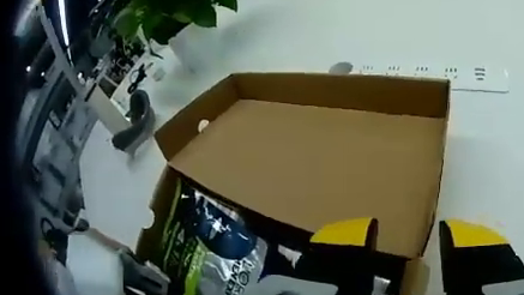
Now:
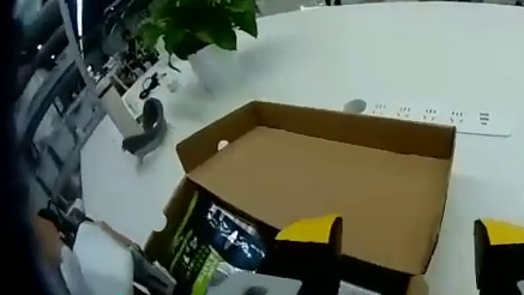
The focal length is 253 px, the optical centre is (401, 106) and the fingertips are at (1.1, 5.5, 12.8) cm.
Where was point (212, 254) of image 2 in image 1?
[199, 245]
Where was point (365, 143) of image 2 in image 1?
[352, 106]
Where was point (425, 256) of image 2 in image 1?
[421, 236]
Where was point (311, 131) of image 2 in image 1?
[295, 99]
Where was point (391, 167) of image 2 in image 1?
[381, 130]
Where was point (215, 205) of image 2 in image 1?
[198, 192]
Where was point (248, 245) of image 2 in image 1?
[234, 232]
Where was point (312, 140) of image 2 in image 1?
[297, 109]
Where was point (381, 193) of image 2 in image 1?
[369, 162]
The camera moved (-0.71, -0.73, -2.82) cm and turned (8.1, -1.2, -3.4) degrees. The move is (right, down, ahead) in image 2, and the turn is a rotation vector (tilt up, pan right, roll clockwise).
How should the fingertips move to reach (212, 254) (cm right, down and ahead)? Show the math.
Same point in image 1: (199, 245)
Lens distortion: too large to triangulate
Depth by eye ~ 16.6 cm
Right of the camera ~ -18.9 cm
Down from the camera ~ 14.7 cm
Offset = (right, down, depth) - fingertips = (-18.9, 14.7, 16.6) - (1.1, 5.5, 12.8) = (-20.0, 9.2, 3.8) cm
Between the fingers? no
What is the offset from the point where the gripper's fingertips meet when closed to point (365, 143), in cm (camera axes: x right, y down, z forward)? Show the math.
Same point in image 1: (352, 106)
Lens distortion: small
With the camera's turn undone = (352, 106) rotated by (-8.1, 1.2, 3.4) degrees = (356, 139)
Shift in x = 356 - 365 = -9 px, too small to triangulate
Depth by eye ~ 30.4 cm
Right of the camera = (x - centre x) * depth / focal length = (365 - 401) * 30.4 / 253 = -4.3 cm
Down from the camera = (y - centre y) * depth / focal length = (143 - 106) * 30.4 / 253 = 4.4 cm
Offset = (right, down, depth) - fingertips = (-4.3, 4.4, 30.4) - (1.1, 5.5, 12.8) = (-5.4, -1.1, 17.6) cm
Between the fingers? no
